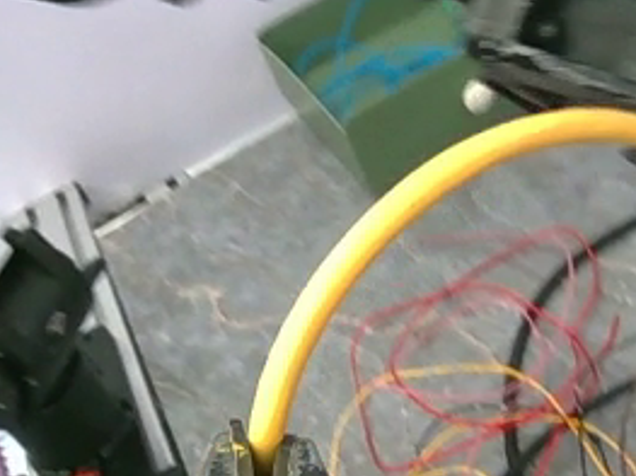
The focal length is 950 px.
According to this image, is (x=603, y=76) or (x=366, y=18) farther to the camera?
(x=366, y=18)

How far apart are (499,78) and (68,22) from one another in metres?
0.630

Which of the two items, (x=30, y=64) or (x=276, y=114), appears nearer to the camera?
(x=30, y=64)

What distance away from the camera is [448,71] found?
631mm

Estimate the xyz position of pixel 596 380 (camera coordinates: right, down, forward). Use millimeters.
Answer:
(142, 73, 484)

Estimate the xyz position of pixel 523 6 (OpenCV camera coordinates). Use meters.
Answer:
(0.038, -0.043, 0.181)

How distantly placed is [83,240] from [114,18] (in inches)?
7.08

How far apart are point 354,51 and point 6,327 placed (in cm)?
43.8

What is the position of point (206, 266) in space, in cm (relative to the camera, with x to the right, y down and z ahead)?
(-7.9, 2.1, 67.3)

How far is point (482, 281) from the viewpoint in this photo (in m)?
0.566

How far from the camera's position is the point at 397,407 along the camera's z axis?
51.6cm

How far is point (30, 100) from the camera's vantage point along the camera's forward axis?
78.1 centimetres

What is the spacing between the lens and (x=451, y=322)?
0.551m

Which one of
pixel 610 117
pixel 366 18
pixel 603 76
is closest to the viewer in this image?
pixel 610 117

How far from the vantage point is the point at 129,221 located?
0.755 metres

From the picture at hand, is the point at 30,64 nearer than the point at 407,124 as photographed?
No

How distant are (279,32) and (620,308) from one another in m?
0.387

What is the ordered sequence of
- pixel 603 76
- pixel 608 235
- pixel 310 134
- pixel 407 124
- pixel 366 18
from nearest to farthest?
pixel 603 76 → pixel 608 235 → pixel 407 124 → pixel 310 134 → pixel 366 18

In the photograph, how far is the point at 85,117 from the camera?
2.639ft

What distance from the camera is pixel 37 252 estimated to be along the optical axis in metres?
0.489

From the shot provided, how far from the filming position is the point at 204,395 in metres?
0.578

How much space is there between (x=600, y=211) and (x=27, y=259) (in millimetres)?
332

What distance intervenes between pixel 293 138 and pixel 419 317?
0.245 metres
